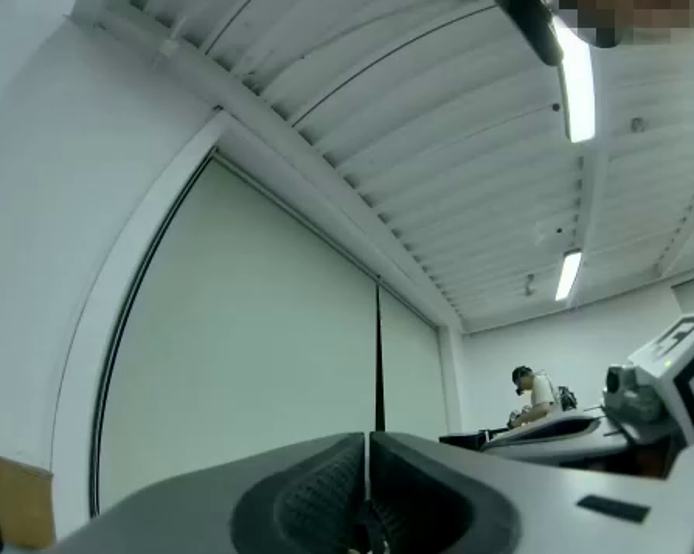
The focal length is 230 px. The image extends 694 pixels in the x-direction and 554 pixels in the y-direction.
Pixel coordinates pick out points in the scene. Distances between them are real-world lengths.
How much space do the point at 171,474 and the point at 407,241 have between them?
8.197ft

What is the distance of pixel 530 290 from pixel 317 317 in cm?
265.7

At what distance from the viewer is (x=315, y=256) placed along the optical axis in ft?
5.653

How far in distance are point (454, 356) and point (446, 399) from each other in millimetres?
682

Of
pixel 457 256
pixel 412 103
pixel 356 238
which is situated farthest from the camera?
pixel 457 256

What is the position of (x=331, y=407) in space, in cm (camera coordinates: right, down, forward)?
(-10.4, 79.6, 129.0)

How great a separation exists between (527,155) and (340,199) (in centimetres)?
150.6

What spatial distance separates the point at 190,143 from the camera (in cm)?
92.5

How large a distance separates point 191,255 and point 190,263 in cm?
4.1

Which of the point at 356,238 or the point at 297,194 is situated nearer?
the point at 297,194

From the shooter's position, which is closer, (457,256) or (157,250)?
(157,250)

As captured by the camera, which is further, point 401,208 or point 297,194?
point 401,208

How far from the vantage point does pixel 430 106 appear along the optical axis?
1328 mm

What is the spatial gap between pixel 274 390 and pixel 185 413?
438 mm

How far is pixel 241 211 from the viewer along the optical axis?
4.293ft

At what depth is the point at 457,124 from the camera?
1.399 m

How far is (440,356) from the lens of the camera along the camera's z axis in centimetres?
328.6

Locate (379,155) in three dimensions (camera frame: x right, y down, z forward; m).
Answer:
(0.230, -0.902, 1.662)

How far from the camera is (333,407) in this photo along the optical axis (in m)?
1.296

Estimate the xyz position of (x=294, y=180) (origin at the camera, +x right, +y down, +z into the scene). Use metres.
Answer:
(-0.347, -0.638, 1.509)

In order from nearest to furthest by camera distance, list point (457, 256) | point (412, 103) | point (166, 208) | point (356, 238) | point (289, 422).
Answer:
1. point (166, 208)
2. point (289, 422)
3. point (412, 103)
4. point (356, 238)
5. point (457, 256)

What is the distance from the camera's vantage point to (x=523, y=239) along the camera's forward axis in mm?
2229

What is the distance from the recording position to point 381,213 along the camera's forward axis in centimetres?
213.4
